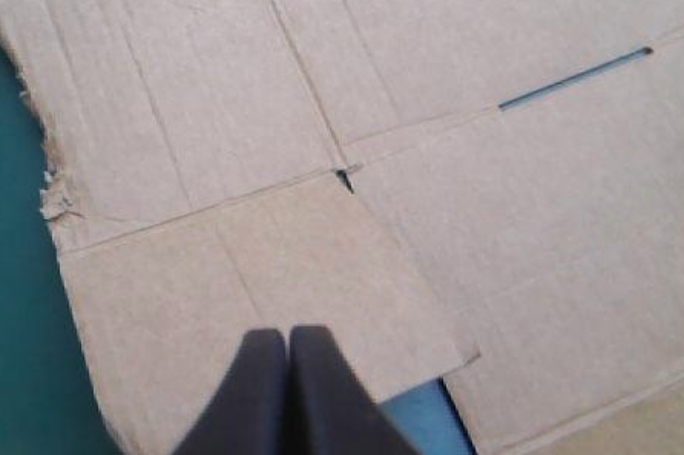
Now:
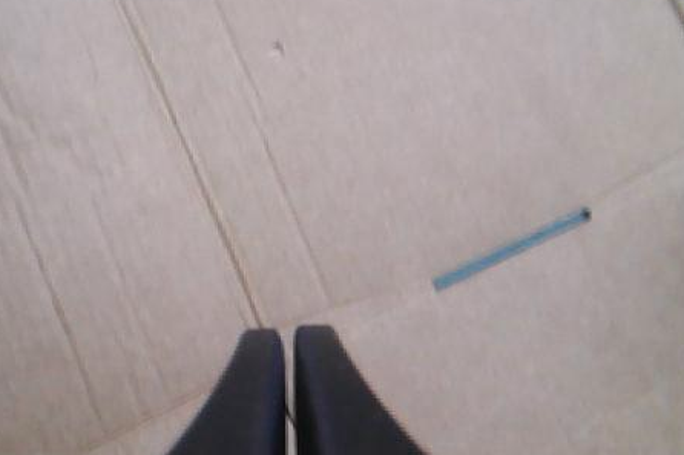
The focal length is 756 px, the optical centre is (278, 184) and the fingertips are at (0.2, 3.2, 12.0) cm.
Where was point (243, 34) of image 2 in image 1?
out of view
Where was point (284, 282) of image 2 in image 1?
[357, 103]
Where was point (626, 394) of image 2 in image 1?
out of view
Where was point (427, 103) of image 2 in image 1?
out of view
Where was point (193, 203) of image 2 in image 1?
[275, 37]
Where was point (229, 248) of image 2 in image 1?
[306, 74]
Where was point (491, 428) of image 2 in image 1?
[560, 224]
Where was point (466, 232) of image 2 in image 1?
[530, 64]
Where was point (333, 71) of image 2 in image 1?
out of view
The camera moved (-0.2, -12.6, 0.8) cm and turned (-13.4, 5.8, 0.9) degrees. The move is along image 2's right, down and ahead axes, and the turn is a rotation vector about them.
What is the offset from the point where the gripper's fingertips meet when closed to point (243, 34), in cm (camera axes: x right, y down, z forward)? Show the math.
Match in image 1: out of view, so can't triangulate
Depth ≈ 26.3 cm
Right of the camera = (x - centre x) × depth / focal length = (243 - 278) × 26.3 / 756 = -1.2 cm
Down from the camera = (y - centre y) × depth / focal length = (34 - 184) × 26.3 / 756 = -5.2 cm
From the fingertips = (right, down, depth) - fingertips = (-1.2, -5.2, 26.3) - (0.2, 3.2, 12.0) = (-1.4, -8.4, 14.3) cm
Between the fingers? no
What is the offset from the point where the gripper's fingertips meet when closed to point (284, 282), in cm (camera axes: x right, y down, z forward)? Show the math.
Match in image 1: (357, 103)
Lens distortion: small
Corrected for the turn = (357, 103) rotated by (13.4, -5.8, -0.9) degrees = (279, -84)
Shift in y = -84 - 282 = -366 px
Pixels from centre = -84 - 184 = -268 px
Depth = (focal length × move down - pixels from centre × move ahead) / shift = (756 × (-12.6) - (-268) × 0.8) / (-366) = (-9525.6 - (-214.4)) / (-366) = -9311.2 / (-366) = 25.4 cm
Right of the camera = (x - centre x) × depth / focal length = (284 - 278) × 25.4 / 756 = 0.2 cm
Down from the camera = (y - centre y) × depth / focal length = (282 - 184) × 25.4 / 756 = 3.3 cm
From the fingertips = (right, down, depth) - fingertips = (0.2, 3.3, 25.4) - (0.2, 3.2, 12.0) = (0.0, 0.1, 13.4) cm
Between the fingers? no
